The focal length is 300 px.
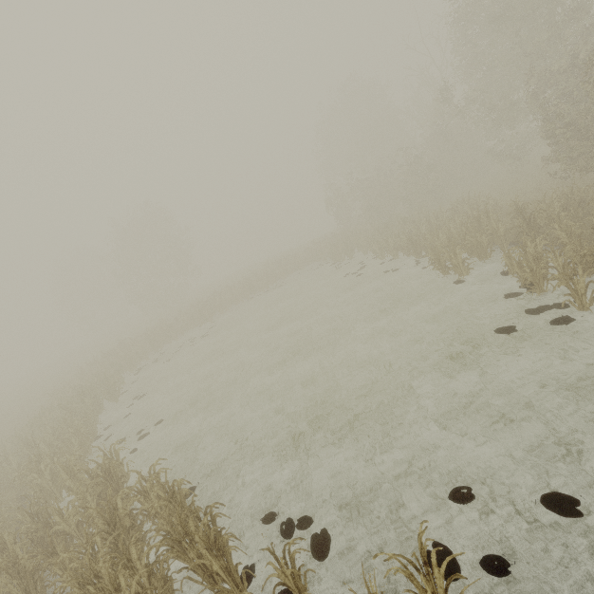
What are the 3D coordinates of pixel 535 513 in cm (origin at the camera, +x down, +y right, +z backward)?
(352, 388, -494)

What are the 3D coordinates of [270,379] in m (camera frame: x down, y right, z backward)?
(3.57, -1.13, -13.22)

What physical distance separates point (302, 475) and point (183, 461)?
16.2ft

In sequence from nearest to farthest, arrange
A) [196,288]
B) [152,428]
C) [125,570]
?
[125,570], [152,428], [196,288]

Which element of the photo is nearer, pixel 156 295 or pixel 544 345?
pixel 544 345

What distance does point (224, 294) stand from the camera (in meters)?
28.3

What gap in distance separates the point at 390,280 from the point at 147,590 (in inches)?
618

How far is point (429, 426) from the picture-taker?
744cm

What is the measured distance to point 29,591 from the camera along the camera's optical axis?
676 cm

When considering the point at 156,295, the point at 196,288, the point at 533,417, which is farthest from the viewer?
the point at 196,288

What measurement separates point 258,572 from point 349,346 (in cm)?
815

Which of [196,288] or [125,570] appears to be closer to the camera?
[125,570]

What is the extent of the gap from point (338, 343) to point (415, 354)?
12.8ft

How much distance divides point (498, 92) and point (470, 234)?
14.9m

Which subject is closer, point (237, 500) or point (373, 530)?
point (373, 530)

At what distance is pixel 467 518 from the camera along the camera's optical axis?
5301 millimetres

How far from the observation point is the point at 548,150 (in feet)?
84.4

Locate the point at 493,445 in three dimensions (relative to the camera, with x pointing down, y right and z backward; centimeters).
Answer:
(307, 408, -628)

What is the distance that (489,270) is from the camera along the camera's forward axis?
41.9 feet

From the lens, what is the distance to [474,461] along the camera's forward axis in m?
6.16

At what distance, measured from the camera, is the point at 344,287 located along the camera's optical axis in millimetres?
19990
